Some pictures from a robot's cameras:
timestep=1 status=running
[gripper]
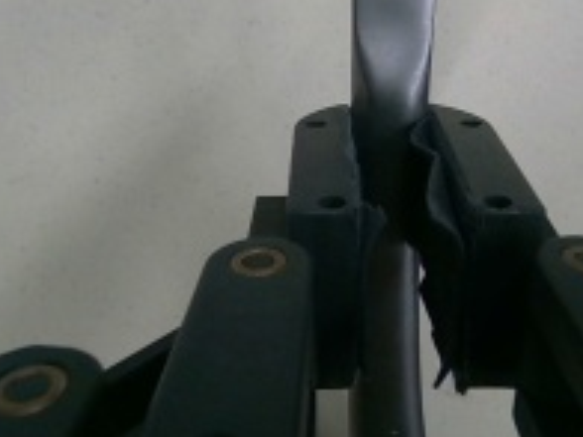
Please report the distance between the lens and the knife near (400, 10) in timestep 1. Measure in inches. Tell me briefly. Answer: Around 3.9 inches.
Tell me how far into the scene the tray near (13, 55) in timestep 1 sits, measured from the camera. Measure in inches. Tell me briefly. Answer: 5.2 inches from the camera.
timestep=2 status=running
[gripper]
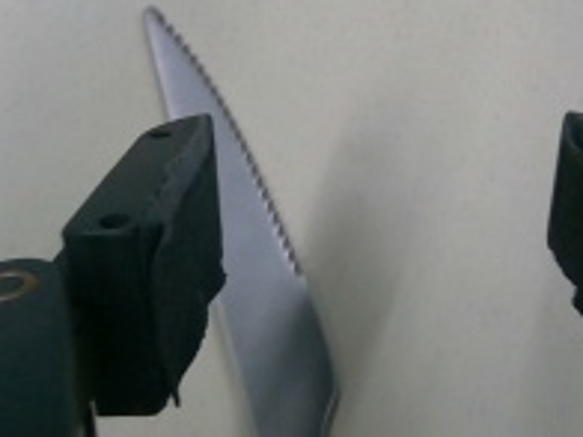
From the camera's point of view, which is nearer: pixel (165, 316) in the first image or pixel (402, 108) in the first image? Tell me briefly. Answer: Closer: pixel (402, 108) in the first image
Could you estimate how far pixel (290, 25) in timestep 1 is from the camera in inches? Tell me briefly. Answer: 5.8 inches from the camera.
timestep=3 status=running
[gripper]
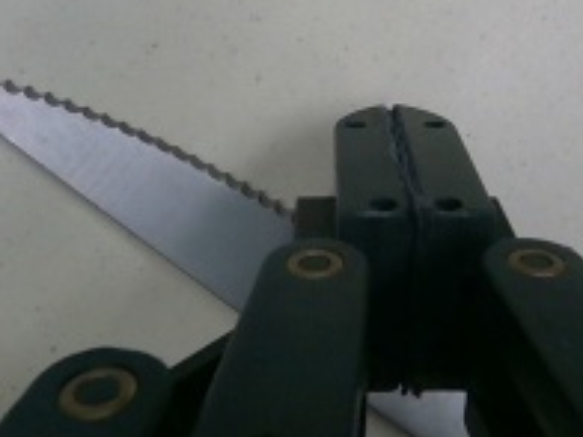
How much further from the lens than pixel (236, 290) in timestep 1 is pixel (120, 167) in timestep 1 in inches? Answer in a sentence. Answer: Pixel (120, 167) in timestep 1 sits 2.6 inches further back.
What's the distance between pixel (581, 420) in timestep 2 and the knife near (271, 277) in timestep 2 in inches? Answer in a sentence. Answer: It comes to 3.2 inches.
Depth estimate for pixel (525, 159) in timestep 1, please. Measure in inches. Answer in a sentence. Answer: I'd say 6.4 inches.
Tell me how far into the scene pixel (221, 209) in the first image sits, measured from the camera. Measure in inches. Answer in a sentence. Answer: I'd say 5.6 inches.
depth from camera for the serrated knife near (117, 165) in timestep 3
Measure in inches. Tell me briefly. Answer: Close to 4.2 inches.
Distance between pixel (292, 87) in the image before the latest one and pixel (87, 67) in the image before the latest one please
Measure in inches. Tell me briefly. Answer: Estimated: 1.9 inches.
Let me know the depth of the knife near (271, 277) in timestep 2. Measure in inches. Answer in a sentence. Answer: The camera is 5.9 inches from the knife near (271, 277) in timestep 2.
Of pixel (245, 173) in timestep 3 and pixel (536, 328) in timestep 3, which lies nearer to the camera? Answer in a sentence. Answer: The nearer one is pixel (536, 328) in timestep 3.
